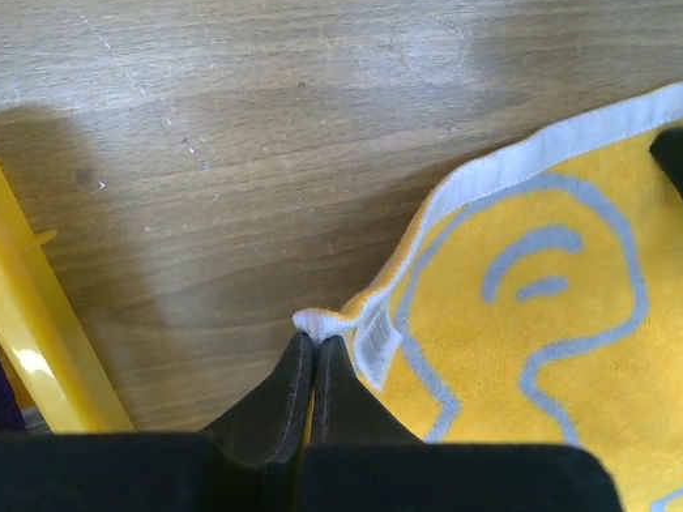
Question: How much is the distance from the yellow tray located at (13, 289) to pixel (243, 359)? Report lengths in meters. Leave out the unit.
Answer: 0.103

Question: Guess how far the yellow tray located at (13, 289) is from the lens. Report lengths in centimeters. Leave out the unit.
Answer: 14.0

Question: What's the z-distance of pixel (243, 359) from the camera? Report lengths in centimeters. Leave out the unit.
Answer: 22.4

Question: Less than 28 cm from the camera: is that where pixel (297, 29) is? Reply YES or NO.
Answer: YES

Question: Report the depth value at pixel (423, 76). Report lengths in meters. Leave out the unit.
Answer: 0.206

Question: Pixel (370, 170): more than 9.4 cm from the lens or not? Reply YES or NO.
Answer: YES

